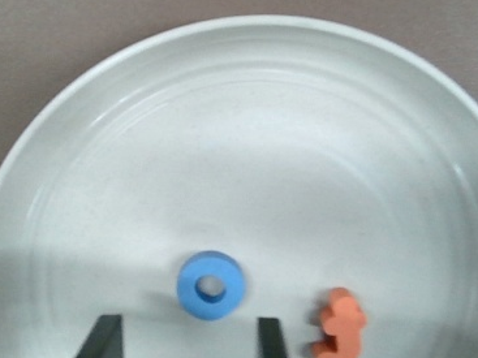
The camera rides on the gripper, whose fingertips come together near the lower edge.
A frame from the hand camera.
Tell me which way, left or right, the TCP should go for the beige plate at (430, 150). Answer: Right.
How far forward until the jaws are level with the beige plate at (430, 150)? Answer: 22 millimetres.
